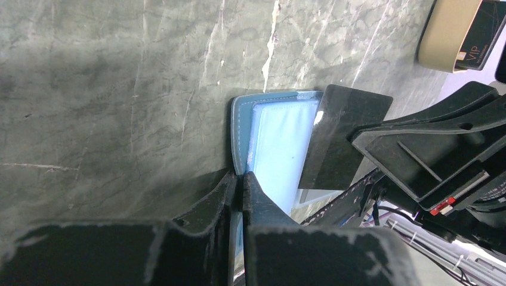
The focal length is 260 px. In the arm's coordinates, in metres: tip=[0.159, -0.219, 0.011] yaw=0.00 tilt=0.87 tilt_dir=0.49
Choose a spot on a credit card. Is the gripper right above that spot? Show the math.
Credit card: pixel (343, 137)
Spot straight below the gripper: (233, 169)
Offset right in the picture ≈ 0.089 m
Offset up in the picture ≈ -0.002 m
Picture right, in the arm's axes = (cos(yaw), sin(yaw)) = (cos(0.00), sin(0.00)) = (1.000, 0.000)
Picture up, in the arm's axes = (-sin(yaw), cos(yaw)) = (0.000, 1.000)
Move = offset right * picture right + offset up * picture up = 0.089 * (1.000, 0.000) + (-0.002) * (0.000, 1.000) = (0.089, -0.002) m
Goal = tip + move = (0.159, -0.219) + (0.089, -0.002) = (0.248, -0.221) m
Distance to move = sqrt(0.089^2 + (-0.002)^2) = 0.089 m
Lined up (within 0.02 m)? 0.089 >= 0.02, so no
